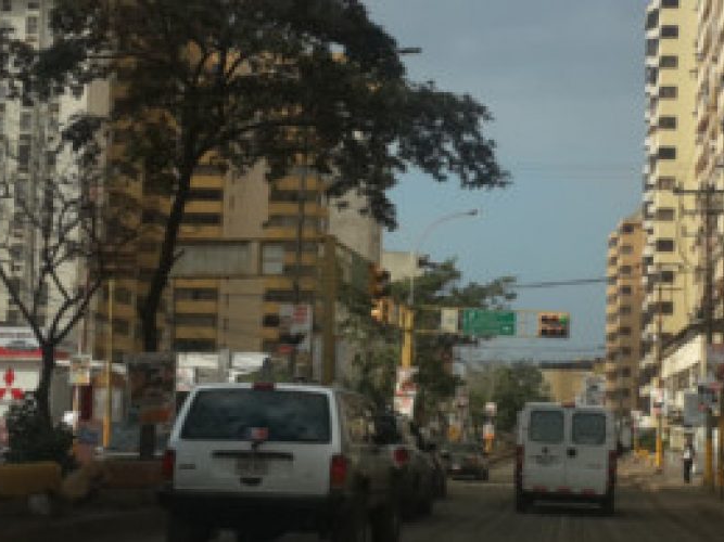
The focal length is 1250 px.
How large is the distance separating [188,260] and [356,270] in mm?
7103

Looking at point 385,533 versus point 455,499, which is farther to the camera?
point 455,499

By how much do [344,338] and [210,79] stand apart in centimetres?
3615

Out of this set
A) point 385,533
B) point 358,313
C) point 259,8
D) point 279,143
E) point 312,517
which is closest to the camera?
point 312,517

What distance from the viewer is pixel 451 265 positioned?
64151mm

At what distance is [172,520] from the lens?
41.8ft

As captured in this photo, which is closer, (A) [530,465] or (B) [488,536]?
(B) [488,536]

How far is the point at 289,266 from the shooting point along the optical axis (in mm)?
42847

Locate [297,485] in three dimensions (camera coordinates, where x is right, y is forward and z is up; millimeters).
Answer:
(-627, 12396, -2111)

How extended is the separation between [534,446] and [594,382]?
3807 centimetres

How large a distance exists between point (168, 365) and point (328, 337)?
36.6ft

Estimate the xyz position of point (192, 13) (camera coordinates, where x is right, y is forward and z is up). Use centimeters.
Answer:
(-243, 1825, 372)

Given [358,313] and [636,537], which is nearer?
[636,537]

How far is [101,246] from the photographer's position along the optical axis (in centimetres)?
2332

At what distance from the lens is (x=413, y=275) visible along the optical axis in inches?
2306

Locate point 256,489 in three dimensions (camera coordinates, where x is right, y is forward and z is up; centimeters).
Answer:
(-103, 1240, -215)

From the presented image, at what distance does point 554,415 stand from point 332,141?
31.0 ft

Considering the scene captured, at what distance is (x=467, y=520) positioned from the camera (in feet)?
72.7

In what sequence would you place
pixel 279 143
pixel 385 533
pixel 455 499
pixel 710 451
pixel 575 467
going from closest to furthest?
pixel 385 533
pixel 279 143
pixel 575 467
pixel 455 499
pixel 710 451

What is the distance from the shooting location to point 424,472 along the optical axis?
67.8 ft

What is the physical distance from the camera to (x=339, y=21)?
18.6 metres

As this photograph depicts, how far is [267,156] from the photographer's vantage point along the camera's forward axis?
2176cm

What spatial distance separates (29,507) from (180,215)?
675cm
